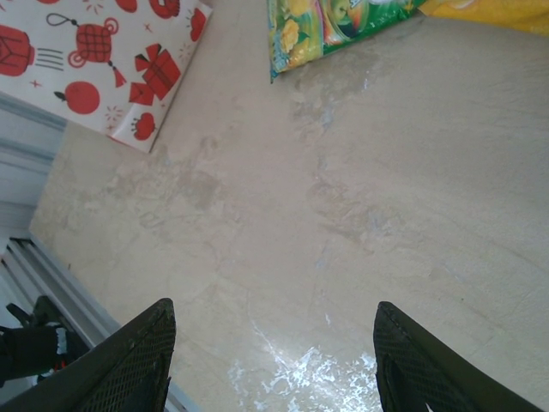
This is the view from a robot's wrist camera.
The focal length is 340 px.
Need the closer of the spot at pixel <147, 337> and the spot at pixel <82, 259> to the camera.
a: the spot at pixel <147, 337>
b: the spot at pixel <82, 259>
a
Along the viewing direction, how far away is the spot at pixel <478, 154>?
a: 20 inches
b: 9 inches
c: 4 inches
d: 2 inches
b
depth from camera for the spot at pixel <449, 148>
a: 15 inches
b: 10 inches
b
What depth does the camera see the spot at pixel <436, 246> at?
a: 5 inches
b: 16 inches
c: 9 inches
c
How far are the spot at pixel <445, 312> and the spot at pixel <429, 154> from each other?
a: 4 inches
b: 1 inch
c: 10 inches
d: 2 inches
a
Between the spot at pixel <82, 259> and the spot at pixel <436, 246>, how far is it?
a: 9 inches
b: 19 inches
b
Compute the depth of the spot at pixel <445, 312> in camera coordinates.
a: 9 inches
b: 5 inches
a
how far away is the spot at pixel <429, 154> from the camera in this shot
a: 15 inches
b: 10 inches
b
